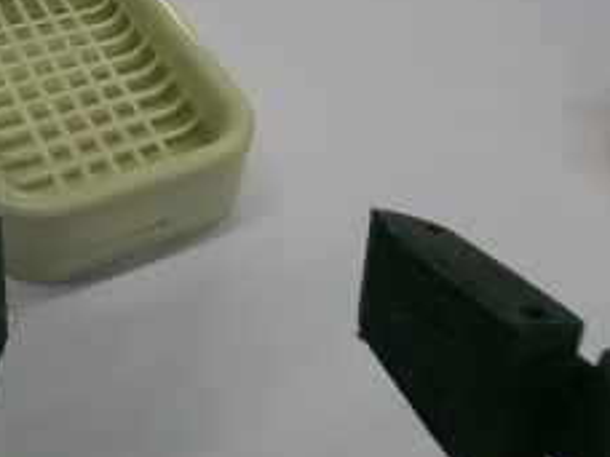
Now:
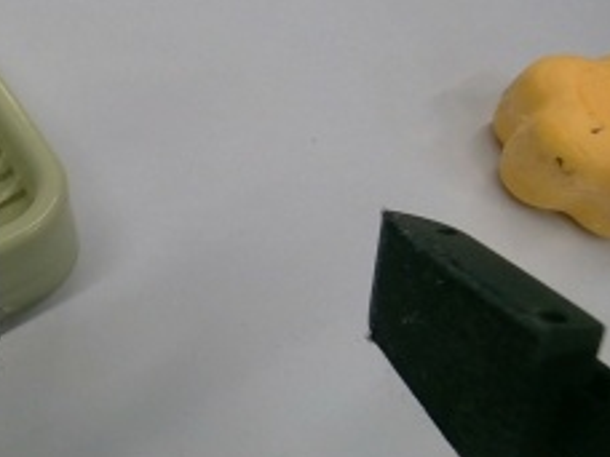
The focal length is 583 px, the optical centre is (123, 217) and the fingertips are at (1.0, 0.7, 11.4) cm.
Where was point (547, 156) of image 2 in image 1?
out of view
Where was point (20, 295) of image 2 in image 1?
[182, 223]
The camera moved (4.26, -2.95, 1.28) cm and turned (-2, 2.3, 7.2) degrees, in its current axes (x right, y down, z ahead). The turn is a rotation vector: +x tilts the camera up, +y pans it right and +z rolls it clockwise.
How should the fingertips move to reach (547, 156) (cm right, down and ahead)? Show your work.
In image 1: out of view, so can't triangulate
Depth by eye: about 17.8 cm
Right of the camera: about 13.1 cm
Down from the camera: about -1.9 cm
From the fingertips = (right, down, depth) - fingertips = (13.1, -1.9, 17.8) - (1.0, 0.7, 11.4) = (12.1, -2.6, 6.4) cm
Would the fingertips close on that exact spot? no
